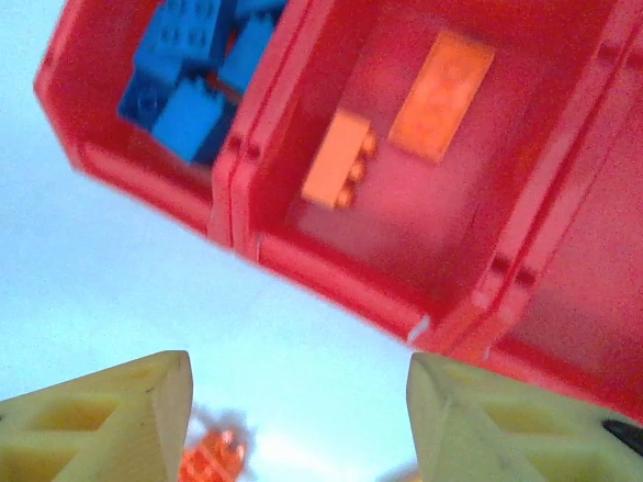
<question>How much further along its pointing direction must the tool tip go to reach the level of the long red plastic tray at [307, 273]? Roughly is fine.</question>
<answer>About 12 centimetres.</answer>
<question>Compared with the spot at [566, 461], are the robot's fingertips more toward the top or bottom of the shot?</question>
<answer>Top.</answer>
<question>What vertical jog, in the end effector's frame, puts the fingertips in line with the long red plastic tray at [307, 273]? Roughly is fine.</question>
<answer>6 centimetres down.</answer>
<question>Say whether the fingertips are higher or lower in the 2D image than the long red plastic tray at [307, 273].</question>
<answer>Lower.</answer>
